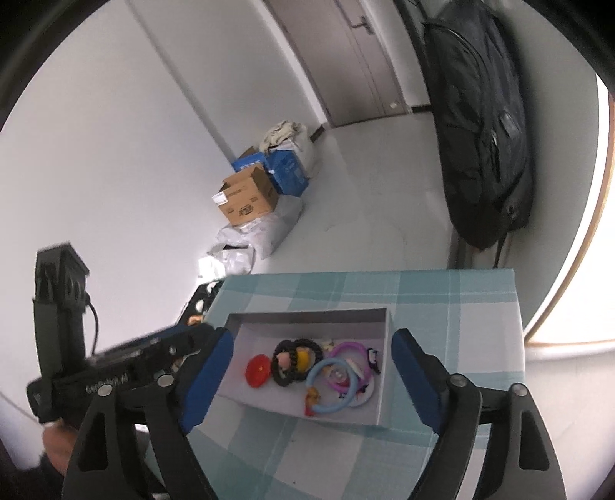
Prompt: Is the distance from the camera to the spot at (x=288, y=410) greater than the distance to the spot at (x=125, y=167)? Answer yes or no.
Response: no

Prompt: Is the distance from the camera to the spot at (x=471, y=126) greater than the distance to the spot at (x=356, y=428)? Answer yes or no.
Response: yes

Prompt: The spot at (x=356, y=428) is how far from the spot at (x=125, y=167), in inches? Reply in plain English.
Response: Between the spot at (x=125, y=167) and the spot at (x=356, y=428), the distance is 46.4 in.

